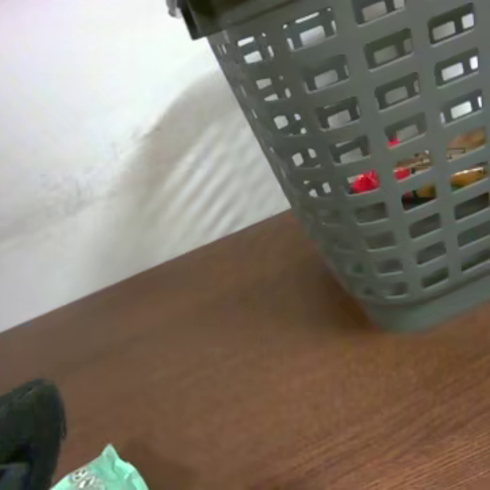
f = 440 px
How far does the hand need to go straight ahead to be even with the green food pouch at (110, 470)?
Close to 13.8 centimeters.

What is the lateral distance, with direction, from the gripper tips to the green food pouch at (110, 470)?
13.1 centimeters to the left or so.

